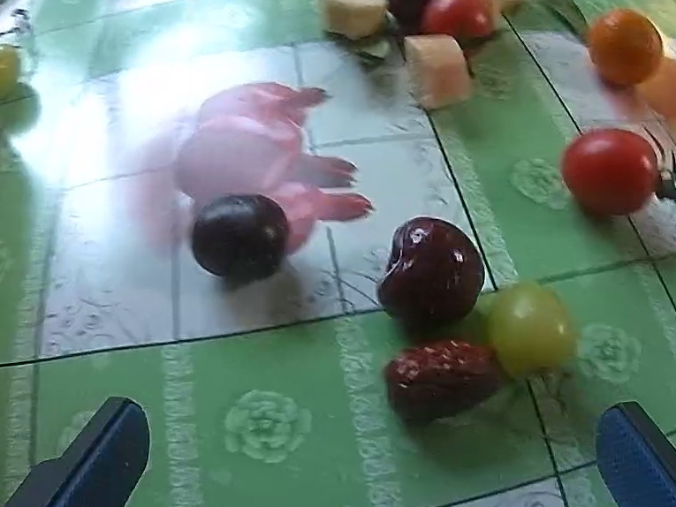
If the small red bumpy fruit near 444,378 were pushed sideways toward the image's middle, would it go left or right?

left

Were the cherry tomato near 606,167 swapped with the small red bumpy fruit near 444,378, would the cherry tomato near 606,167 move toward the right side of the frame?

no

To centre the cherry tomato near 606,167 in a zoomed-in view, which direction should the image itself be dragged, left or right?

left

